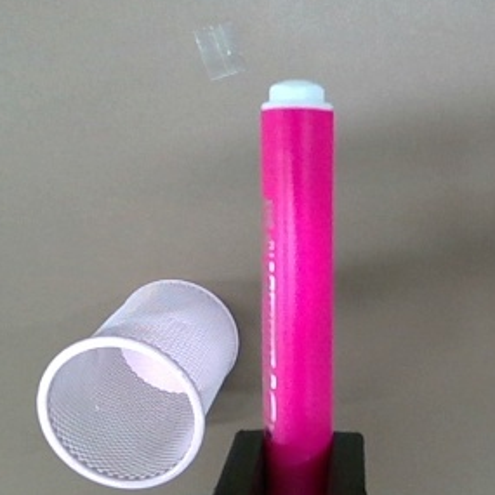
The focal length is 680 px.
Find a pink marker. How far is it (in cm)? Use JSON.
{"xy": [296, 118], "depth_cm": 13.1}
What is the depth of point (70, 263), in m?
0.439
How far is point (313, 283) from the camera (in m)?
0.137
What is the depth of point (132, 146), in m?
0.411
